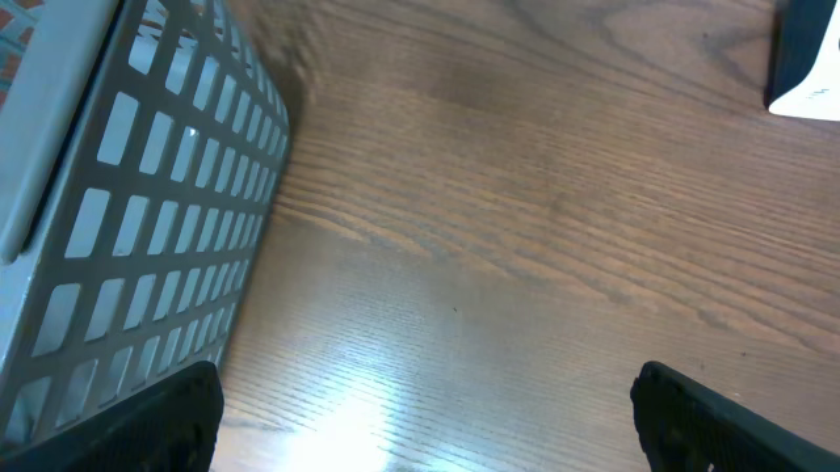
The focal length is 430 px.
I need to move sideways to line up with the grey lattice basket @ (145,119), and the move is 11.1 cm left.
Depth-wise, along the approach, the grey lattice basket lies in front of the fingers by 10.3 cm.
